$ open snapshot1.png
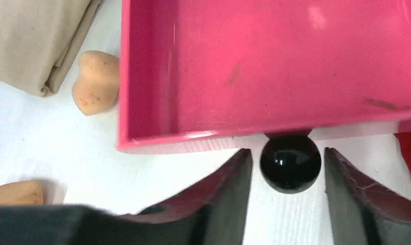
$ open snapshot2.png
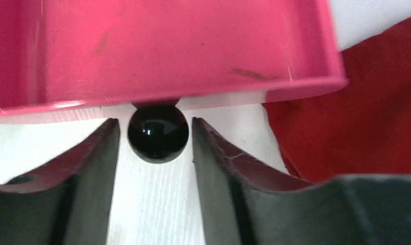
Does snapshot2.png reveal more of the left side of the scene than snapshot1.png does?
no

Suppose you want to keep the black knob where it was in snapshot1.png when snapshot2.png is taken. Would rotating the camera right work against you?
yes

